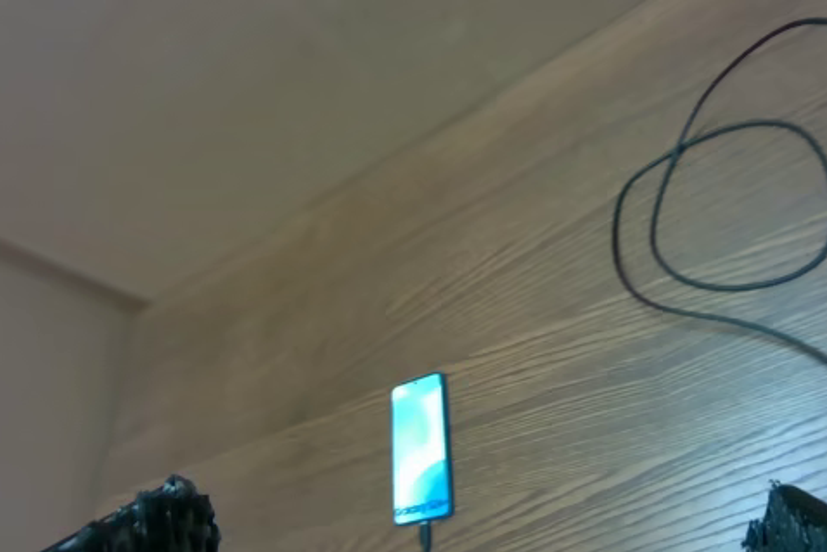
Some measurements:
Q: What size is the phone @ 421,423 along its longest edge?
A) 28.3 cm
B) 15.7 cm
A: B) 15.7 cm
